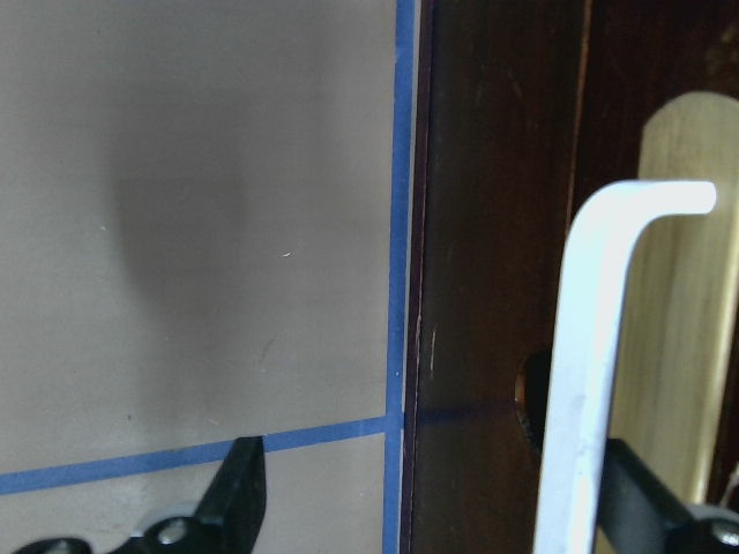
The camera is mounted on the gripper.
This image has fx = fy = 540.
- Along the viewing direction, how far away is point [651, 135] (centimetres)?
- 14.0 cm
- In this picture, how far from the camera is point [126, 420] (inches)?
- 10.1 in
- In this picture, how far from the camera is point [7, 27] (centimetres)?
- 20.9 cm
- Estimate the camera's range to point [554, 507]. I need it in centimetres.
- 13.7 cm
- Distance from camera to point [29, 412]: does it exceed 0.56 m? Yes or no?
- no
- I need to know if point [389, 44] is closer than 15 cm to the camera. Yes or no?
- no
